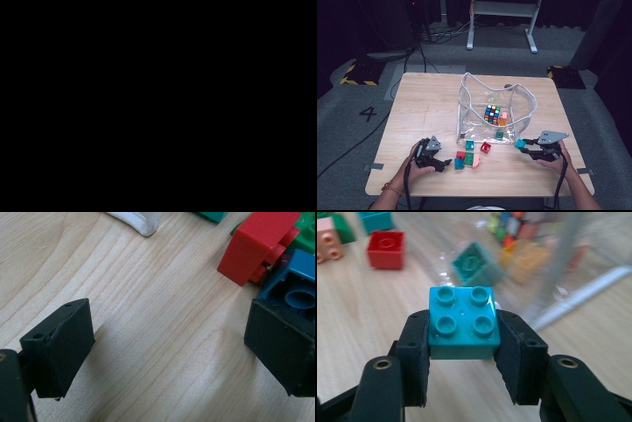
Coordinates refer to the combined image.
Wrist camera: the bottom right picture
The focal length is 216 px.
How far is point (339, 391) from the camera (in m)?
0.14
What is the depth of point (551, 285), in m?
0.11
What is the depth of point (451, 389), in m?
0.15
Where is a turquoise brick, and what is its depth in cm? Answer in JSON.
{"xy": [463, 323], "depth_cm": 9.6}
